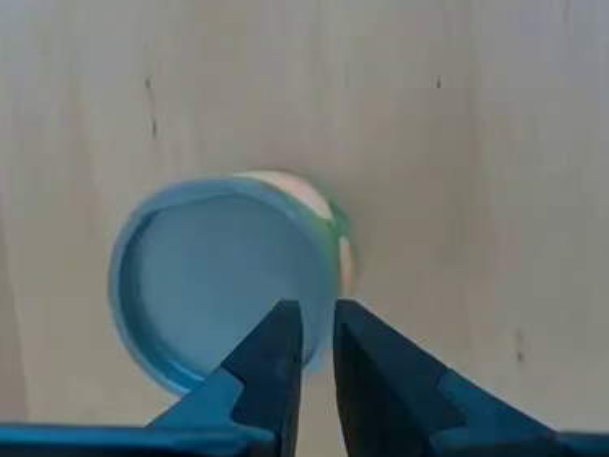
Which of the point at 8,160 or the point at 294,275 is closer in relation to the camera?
the point at 294,275

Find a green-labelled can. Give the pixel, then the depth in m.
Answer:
[219, 294], 0.142 m

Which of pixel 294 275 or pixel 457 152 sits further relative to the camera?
pixel 457 152

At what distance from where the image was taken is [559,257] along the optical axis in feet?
0.59

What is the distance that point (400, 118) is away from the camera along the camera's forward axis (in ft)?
0.60

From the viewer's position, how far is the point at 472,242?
18.5 cm

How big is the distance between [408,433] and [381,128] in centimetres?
13.4

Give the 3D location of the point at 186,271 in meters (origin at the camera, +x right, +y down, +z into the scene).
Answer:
(-0.032, 0.012, 0.143)

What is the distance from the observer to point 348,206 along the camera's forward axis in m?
0.19

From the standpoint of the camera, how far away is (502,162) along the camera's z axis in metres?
0.18

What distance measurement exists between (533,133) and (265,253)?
100 mm

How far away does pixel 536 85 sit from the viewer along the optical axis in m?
0.17

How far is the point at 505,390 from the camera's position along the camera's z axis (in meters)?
0.19

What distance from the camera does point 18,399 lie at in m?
0.23

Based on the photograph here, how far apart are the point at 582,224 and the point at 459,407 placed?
0.445ft

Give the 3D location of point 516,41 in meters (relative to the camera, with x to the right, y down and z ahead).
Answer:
(0.067, -0.059, 0.173)

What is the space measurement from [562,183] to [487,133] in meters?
0.03

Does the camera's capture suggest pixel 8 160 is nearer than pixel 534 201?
No
